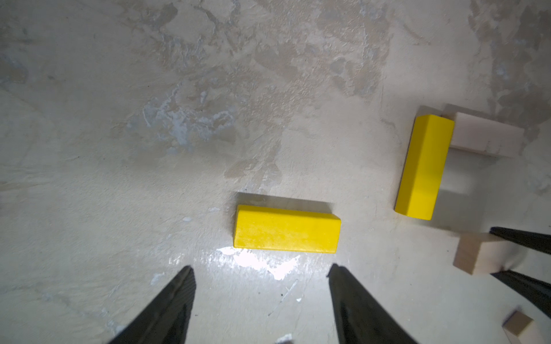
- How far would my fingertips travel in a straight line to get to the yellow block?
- 67 mm
